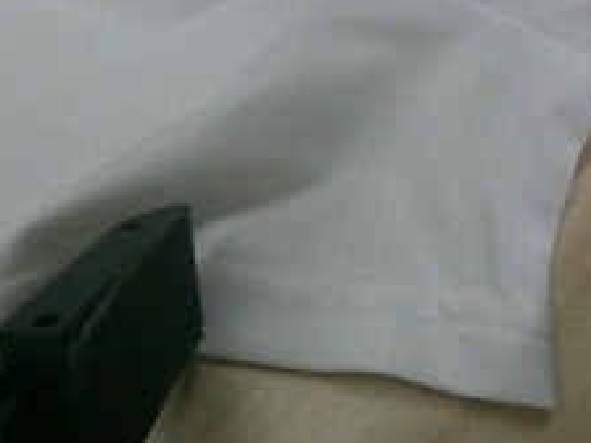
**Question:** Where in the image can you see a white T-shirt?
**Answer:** (x=360, y=148)

